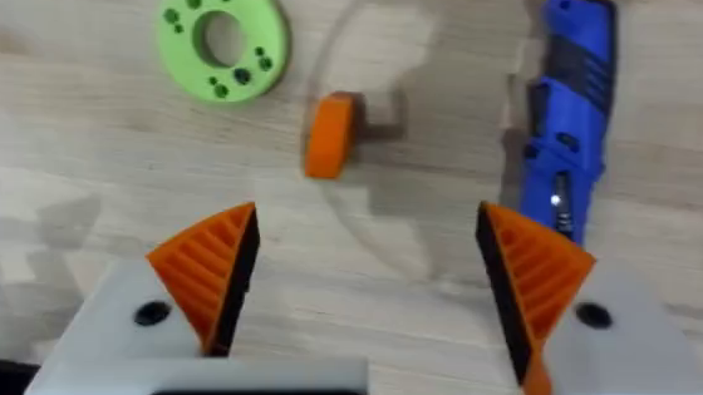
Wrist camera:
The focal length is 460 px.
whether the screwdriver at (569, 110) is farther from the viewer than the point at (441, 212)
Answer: nope
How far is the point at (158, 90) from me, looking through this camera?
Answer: about 34.7 cm
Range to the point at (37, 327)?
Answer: about 43.1 cm
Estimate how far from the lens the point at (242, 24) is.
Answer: about 30.7 cm
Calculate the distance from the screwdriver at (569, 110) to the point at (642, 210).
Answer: about 11.6 cm
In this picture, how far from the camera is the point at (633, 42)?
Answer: about 30.6 cm
